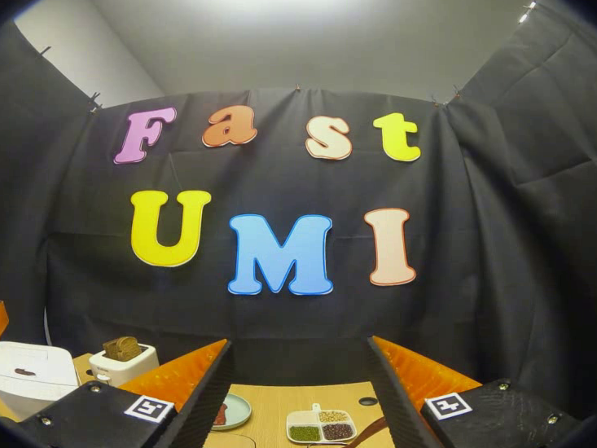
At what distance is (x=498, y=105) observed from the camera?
2.506ft

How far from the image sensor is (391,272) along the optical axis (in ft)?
2.804

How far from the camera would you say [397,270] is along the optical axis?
2.808 ft

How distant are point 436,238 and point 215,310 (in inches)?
33.47

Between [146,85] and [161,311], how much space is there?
2930mm

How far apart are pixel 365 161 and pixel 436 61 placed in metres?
1.923

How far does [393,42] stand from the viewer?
5.474 feet

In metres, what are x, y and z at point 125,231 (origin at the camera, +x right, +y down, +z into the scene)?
(-0.657, 0.028, 0.832)

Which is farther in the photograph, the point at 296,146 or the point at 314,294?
the point at 296,146

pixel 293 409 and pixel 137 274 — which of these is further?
pixel 137 274

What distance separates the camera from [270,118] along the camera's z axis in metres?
1.059

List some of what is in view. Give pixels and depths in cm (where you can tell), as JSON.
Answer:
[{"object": "small green plate", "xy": [234, 410], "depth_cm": 50.0}, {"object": "rice cooker", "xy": [32, 374]}, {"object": "toaster", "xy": [128, 368], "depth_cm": 42.3}]

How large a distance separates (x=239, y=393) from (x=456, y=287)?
82.2 cm

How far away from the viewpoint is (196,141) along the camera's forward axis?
986mm

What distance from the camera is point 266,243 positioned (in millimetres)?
876

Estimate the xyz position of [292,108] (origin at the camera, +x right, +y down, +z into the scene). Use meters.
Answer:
(-0.026, -0.600, 1.093)

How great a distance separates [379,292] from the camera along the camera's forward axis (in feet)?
2.743

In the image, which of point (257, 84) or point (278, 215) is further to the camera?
point (257, 84)
